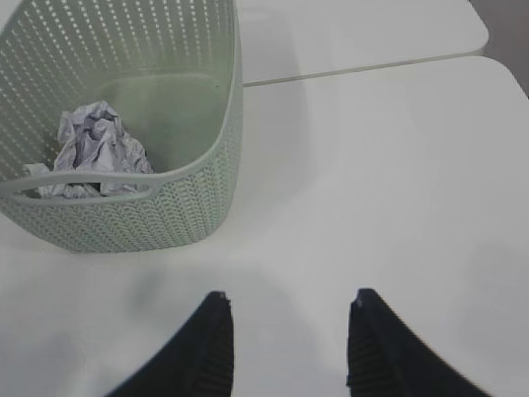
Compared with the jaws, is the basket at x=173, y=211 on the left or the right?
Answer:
Left
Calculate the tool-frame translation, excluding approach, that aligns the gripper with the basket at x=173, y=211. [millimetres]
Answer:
Left 62 millimetres, down 44 millimetres
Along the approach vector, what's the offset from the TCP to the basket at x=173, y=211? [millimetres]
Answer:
148 millimetres
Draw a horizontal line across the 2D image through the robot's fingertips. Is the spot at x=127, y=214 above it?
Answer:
Yes
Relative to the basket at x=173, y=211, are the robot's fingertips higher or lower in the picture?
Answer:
Lower
